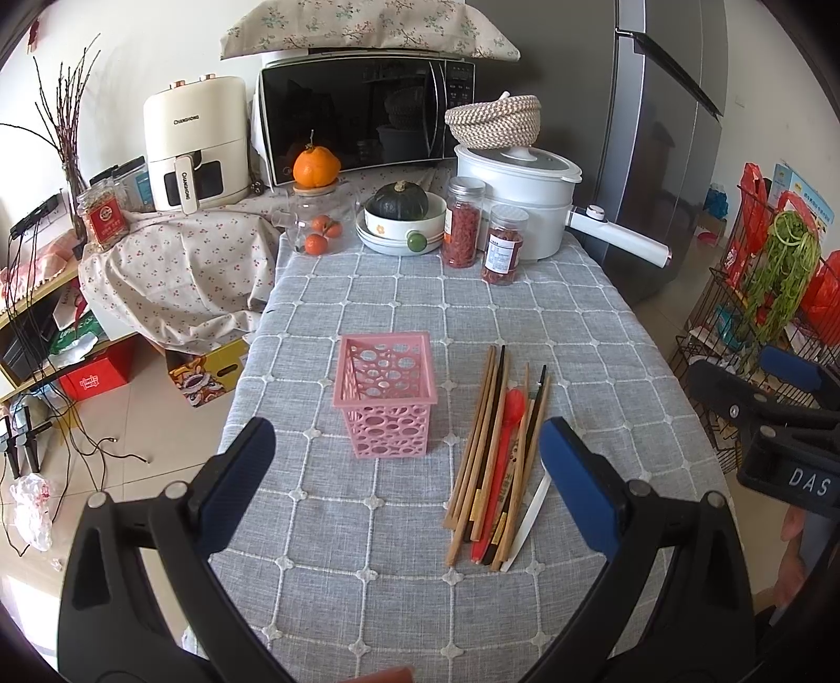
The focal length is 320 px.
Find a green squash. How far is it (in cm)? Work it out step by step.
Position in the image: (400, 200)
Opposite edges: (368, 200), (428, 200)
Size in pixels = 428 - 368 = 60 px
Real size ~ 10.5 cm
Depth = focal length * real size / size in pixels = 320 * 10.5 / 60 = 56.0 cm
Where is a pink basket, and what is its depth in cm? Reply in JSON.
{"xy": [386, 416], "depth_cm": 24.5}
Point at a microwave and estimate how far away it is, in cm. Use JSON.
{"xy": [371, 105], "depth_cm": 51.7}
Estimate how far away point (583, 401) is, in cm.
33.7
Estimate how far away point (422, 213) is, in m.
0.534
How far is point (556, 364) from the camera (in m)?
0.381
